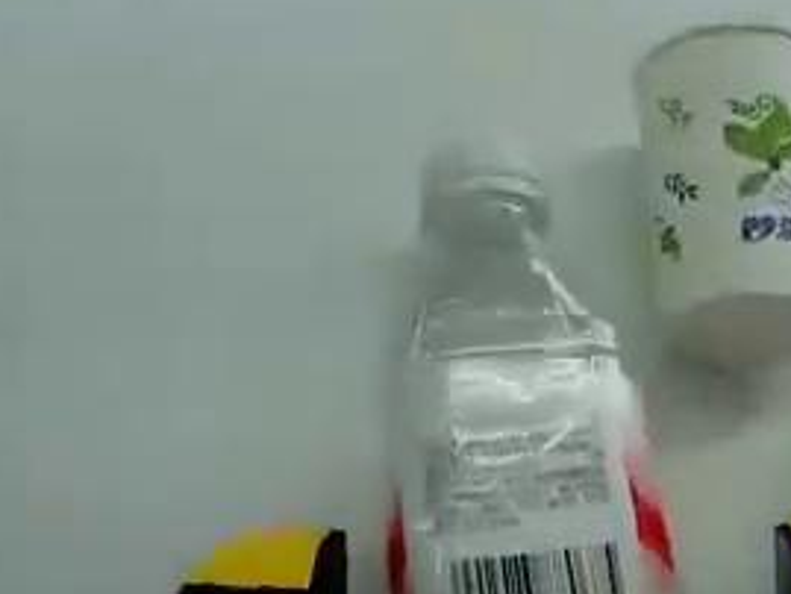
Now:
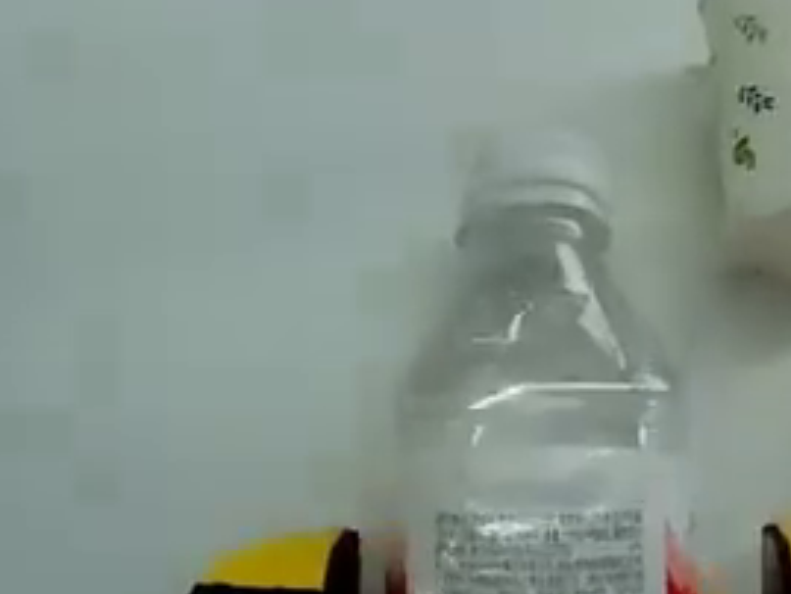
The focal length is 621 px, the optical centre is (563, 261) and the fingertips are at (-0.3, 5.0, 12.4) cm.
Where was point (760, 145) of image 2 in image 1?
[684, 235]
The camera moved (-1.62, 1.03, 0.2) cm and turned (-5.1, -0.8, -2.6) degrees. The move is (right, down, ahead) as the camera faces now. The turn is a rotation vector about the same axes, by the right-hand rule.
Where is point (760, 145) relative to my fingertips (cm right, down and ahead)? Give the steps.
In image 1: (684, 235)
Lens distortion: too large to triangulate
Estimated depth ≈ 14.5 cm
Right of the camera ≈ 4.8 cm
Down from the camera ≈ -2.9 cm
From the fingertips = (right, down, depth) − fingertips = (4.8, -2.9, 14.5) − (-0.3, 5.0, 12.4) = (5.1, -7.9, 2.1) cm
Between the fingers? no
